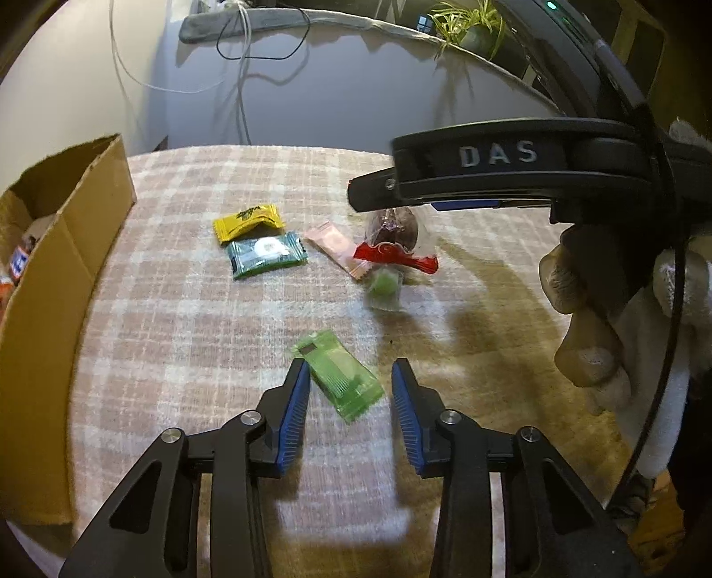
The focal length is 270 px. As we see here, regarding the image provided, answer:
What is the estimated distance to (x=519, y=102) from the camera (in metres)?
0.529

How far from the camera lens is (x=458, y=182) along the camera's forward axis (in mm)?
70

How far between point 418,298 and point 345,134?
23.67 inches

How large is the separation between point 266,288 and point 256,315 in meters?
0.018

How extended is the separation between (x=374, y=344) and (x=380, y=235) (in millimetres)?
62

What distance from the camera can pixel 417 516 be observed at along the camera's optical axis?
91mm

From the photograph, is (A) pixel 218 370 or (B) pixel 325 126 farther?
(B) pixel 325 126

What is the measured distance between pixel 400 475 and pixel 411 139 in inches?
5.22

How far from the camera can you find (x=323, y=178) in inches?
8.93

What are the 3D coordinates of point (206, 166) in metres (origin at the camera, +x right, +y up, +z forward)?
(-0.135, 0.121, 0.209)

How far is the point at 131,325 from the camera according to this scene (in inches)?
4.52

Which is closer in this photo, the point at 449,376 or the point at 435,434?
the point at 435,434

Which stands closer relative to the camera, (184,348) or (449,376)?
(184,348)

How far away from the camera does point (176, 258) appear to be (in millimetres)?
147

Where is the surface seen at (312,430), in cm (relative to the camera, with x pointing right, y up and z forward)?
(-1.7, -5.9, 10.9)

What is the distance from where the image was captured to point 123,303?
121 millimetres

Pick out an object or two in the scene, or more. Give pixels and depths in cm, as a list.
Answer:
- green wrapped snack (341, 376): 12.0 cm
- small green candy (384, 287): 16.0 cm
- checked tablecloth (178, 311): 12.8 cm

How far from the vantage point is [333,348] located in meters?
0.130
